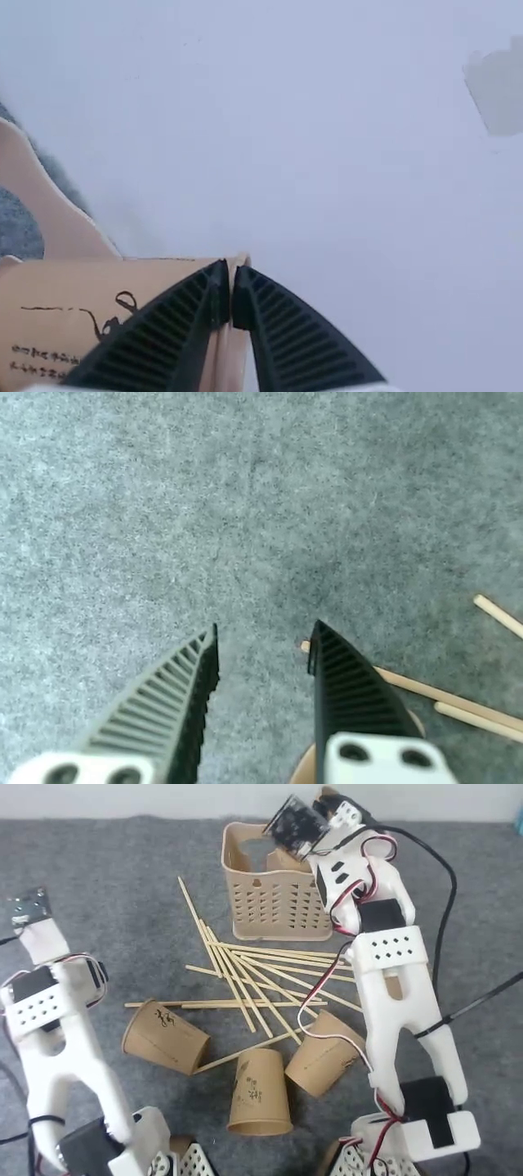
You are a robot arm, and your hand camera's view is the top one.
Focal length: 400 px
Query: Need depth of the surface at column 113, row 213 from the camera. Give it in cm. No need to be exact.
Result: 41 centimetres.
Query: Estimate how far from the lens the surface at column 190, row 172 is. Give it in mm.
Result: 374 millimetres.
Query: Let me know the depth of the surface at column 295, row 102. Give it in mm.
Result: 336 millimetres.
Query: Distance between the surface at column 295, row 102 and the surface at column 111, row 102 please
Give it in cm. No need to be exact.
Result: 17 centimetres.
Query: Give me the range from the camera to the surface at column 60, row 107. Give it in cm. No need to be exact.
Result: 39 centimetres.
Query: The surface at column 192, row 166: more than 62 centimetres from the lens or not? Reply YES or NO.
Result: NO.
